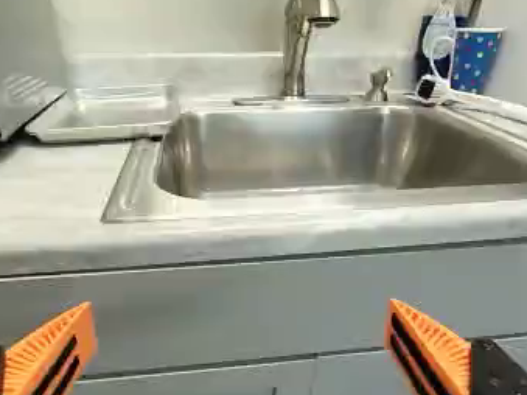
Query: I'd like to know the width of the blue dotted cup. Reply in plain English.
Result: The blue dotted cup is approximately 81mm in width.
Query: How far apart are the steel sink and the blue dotted cup in real space, point to point? Reply in plain English.
Result: The straight-line distance between the steel sink and the blue dotted cup is 313mm.
